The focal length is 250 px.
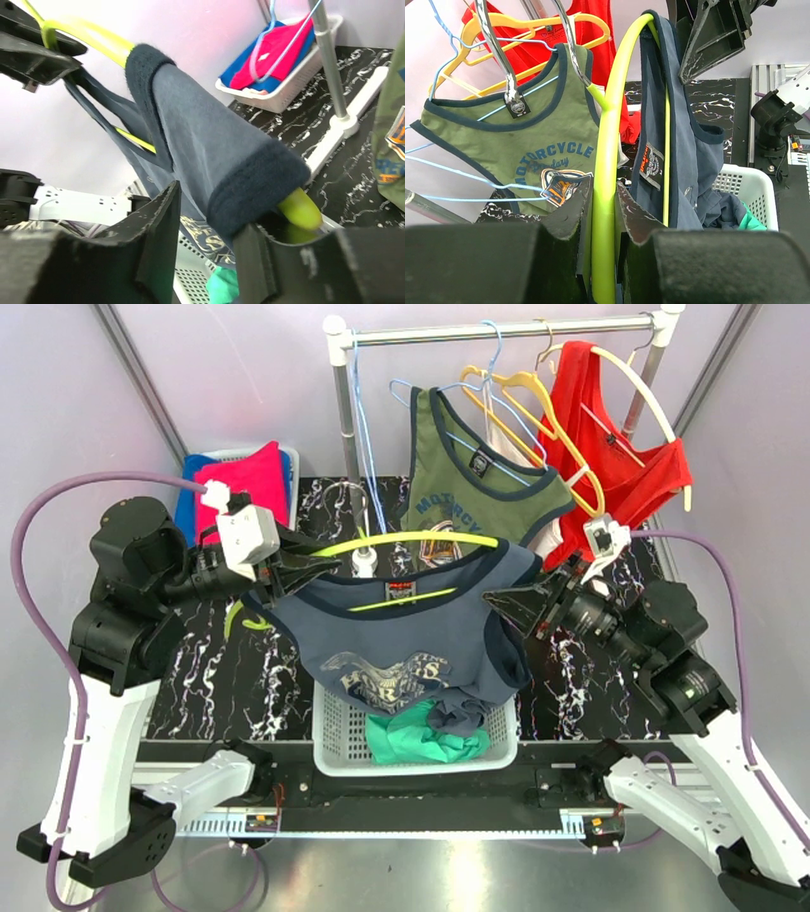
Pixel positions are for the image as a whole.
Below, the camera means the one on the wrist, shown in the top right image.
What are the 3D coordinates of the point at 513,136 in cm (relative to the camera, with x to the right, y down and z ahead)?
(-19.6, -3.8, 51.2)

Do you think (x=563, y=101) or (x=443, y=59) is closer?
(x=563, y=101)

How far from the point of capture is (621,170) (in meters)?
0.718

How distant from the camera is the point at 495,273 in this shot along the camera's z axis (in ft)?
0.100

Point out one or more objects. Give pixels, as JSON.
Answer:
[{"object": "hanger", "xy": [608, 158]}]

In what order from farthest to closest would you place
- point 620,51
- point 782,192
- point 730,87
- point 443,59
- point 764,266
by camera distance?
point 730,87
point 443,59
point 782,192
point 620,51
point 764,266

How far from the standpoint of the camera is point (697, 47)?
272mm

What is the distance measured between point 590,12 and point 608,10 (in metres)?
0.042

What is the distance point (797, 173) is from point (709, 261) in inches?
27.01

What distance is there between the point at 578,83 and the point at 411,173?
463 millimetres

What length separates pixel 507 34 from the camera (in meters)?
0.573

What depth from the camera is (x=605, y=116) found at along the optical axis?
0.136 m

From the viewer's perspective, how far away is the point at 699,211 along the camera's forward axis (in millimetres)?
461

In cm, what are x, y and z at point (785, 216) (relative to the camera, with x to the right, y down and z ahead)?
(37.9, 13.3, 52.3)

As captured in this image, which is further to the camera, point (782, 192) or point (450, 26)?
point (450, 26)

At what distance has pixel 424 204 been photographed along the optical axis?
358 millimetres

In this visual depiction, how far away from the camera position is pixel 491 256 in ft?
0.102

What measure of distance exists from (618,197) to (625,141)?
0.643 meters
